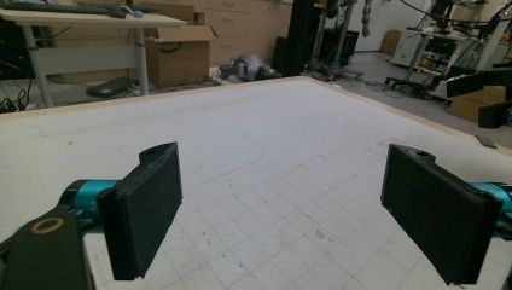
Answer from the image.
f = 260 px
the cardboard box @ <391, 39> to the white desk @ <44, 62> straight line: 557.4 cm
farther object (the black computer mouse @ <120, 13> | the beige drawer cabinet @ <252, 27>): the beige drawer cabinet
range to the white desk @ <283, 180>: 28.0 cm
